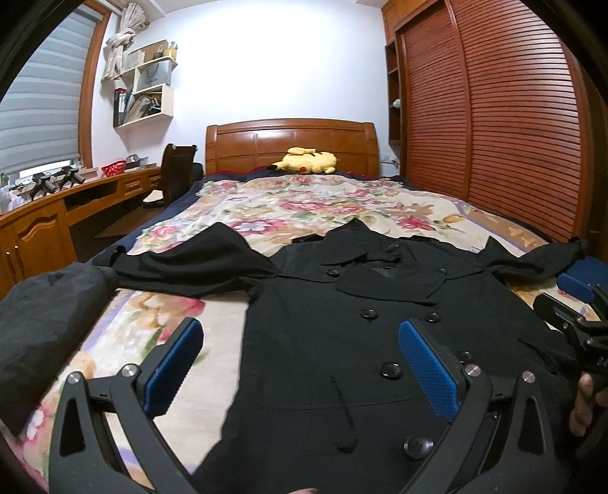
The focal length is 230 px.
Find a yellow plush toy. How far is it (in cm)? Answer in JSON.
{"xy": [300, 160], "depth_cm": 161.5}
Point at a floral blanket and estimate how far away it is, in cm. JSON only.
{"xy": [271, 211], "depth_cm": 88.6}
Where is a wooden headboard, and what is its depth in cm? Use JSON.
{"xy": [243, 146], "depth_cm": 173.7}
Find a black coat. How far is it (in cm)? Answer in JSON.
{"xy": [315, 415], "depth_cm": 16.4}
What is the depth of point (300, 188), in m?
1.439
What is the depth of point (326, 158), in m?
1.645
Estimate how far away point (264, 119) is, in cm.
174.9
